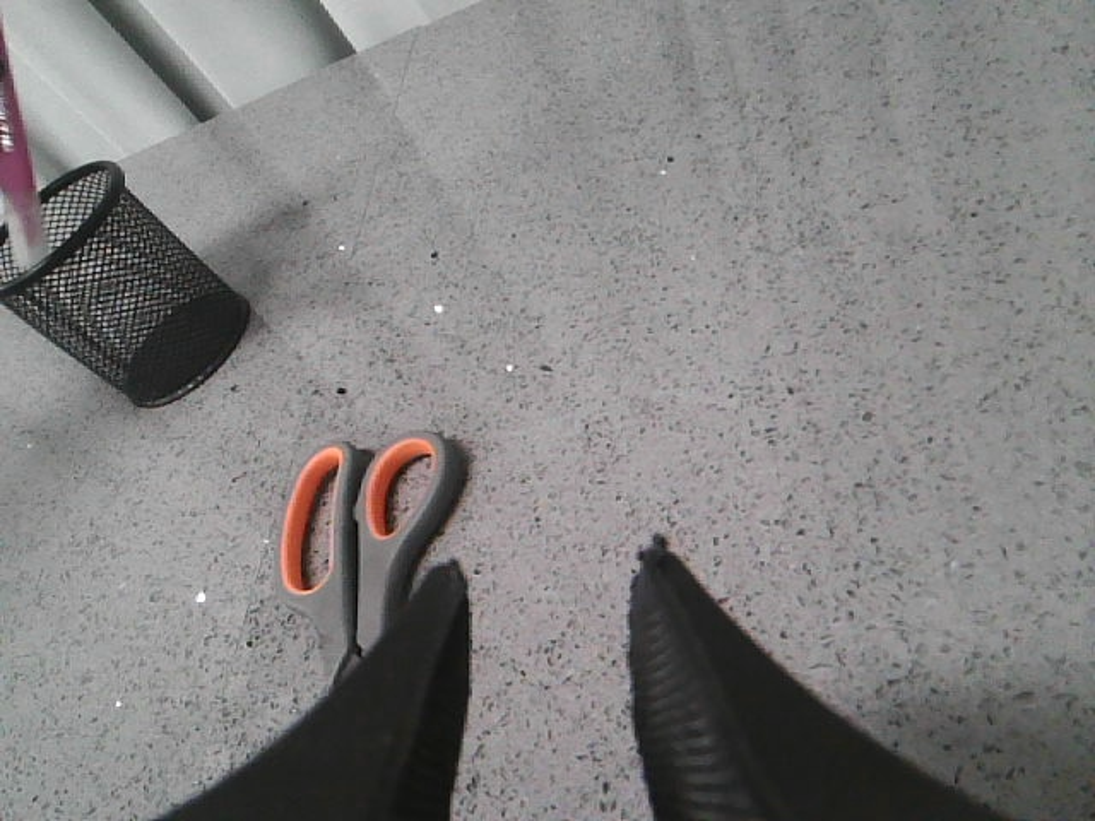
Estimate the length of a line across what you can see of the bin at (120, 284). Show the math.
Actual size ≈ 7.8 cm
Edges: (58, 346), (174, 235)
Size in the image = √((174 − 58)² + (346 − 235)²) = 161 px
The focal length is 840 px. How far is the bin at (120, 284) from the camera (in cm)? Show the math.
Depth = focal length × actual size ÷ size in the image = 840 × 7.8 ÷ 161 = 40.7 cm
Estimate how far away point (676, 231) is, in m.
0.350
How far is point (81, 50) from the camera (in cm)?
62.6
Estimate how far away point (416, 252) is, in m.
0.429
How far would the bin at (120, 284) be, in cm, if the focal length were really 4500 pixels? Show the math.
Depth = focal length × actual size ÷ size in the image = 4500 × 7.8 ÷ 161 = 218.0 cm
